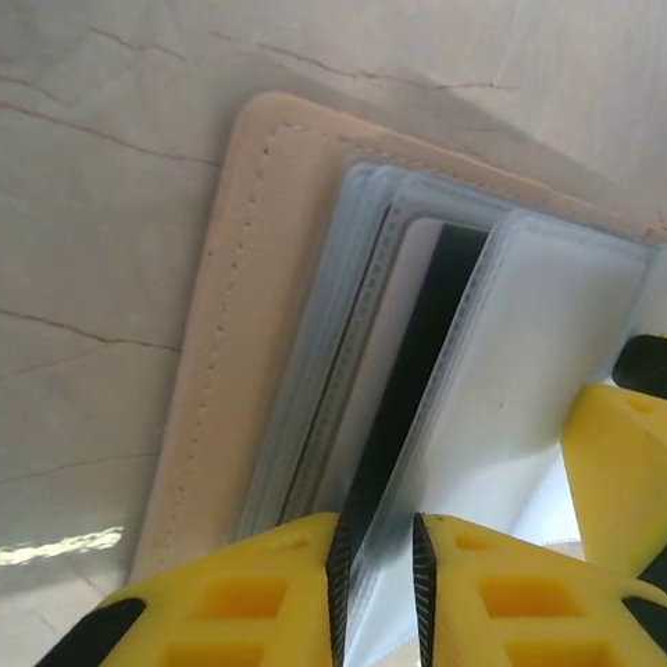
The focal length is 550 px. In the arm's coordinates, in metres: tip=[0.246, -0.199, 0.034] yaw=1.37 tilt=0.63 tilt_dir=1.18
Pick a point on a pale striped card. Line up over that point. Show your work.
Pale striped card: at (421, 318)
Where the gripper would land: (371, 528)
Gap right in the picture ≈ 0.013 m
Gap up in the picture ≈ 0.036 m
Picture right, in the arm's axes = (cos(yaw), sin(yaw)) = (cos(1.37), sin(1.37)) = (0.199, 0.980)
Picture up, in the arm's axes = (-sin(yaw), cos(yaw)) = (-0.980, 0.199)
Move = gap right * picture right + gap up * picture up = 0.013 * (0.199, 0.980) + 0.036 * (-0.980, 0.199) = (-0.033, 0.020) m
New position = tip + move = (0.246, -0.199) + (-0.033, 0.020) = (0.213, -0.179) m
Distance to move = sqrt((-0.033)^2 + 0.020^2) = 0.039 m
Lined up already (within 0.02 m)? 0.039 >= 0.02, so no
